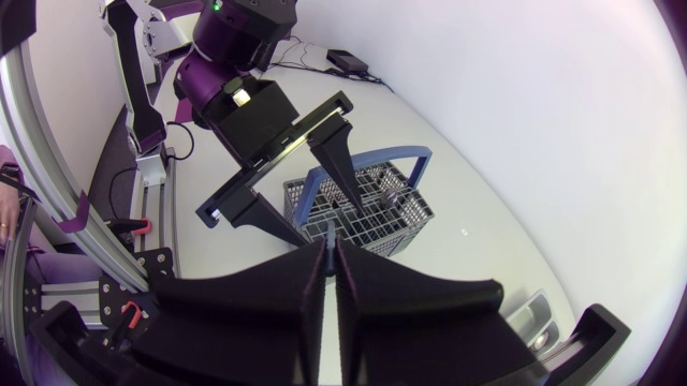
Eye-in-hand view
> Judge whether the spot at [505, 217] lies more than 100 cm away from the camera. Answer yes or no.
no
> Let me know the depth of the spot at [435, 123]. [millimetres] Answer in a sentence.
From the lens, the spot at [435, 123] is about 887 mm away.
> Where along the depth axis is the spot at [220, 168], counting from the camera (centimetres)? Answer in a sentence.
The spot at [220, 168] appears at a camera distance of 52.7 cm.
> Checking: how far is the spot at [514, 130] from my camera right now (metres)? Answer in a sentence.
The depth of the spot at [514, 130] is 0.594 m.
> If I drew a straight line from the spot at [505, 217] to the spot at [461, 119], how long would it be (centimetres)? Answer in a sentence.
The 3D distance between the spot at [505, 217] and the spot at [461, 119] comes to 37.7 cm.
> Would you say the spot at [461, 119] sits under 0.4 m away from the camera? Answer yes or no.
no
